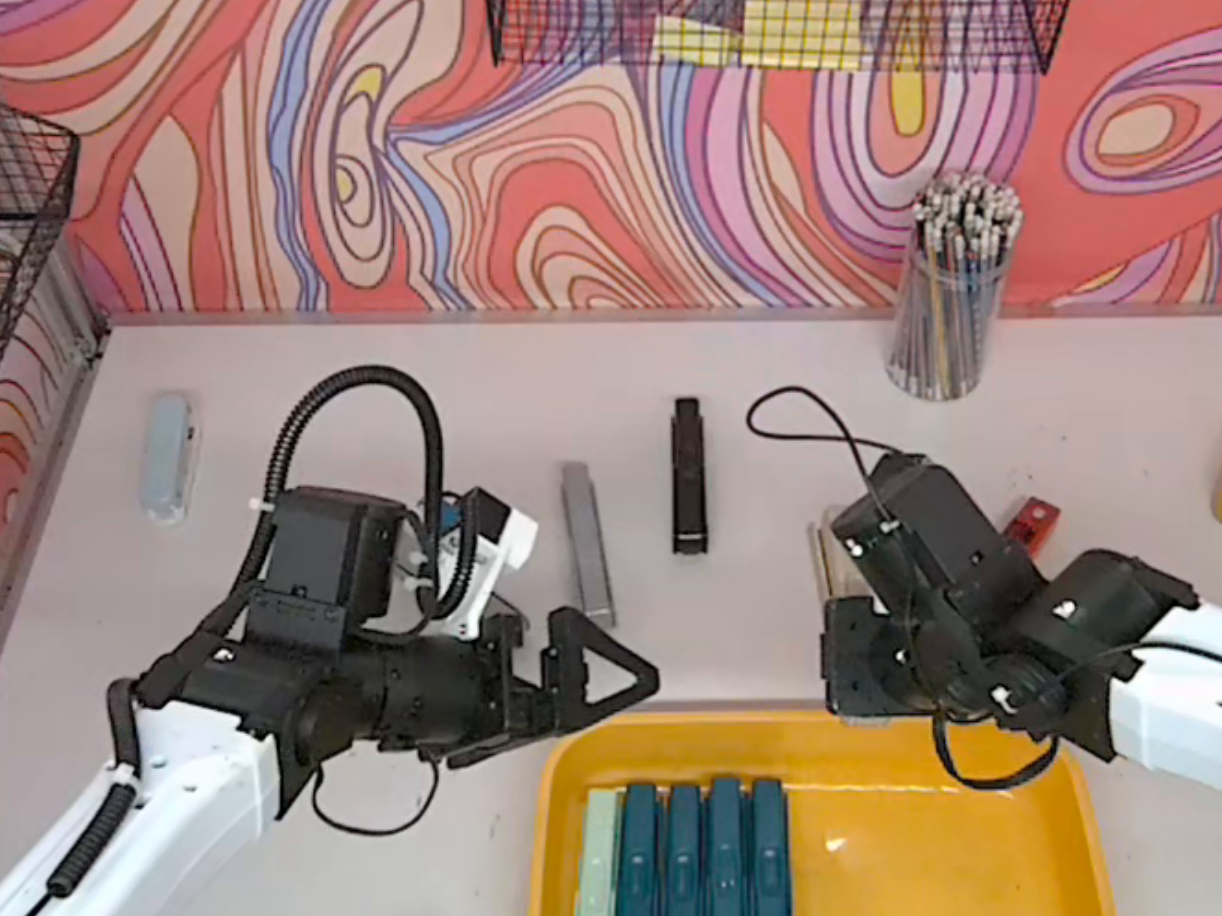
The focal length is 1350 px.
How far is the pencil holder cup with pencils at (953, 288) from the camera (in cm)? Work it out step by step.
Physical span ≈ 20.8 cm
Edge pixels: (928, 406), (978, 170)
Span in pixels = sqrt((978 - 928)^2 + (406 - 170)^2) = 241 px
Distance = focal length * physical span / span in pixels = 1350 * 20.8 / 241 = 116.5 cm
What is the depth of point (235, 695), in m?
0.587
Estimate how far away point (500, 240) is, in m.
1.208
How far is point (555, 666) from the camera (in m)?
0.699
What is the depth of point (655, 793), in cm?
91.2
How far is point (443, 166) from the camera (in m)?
1.152
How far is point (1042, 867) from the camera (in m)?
0.895
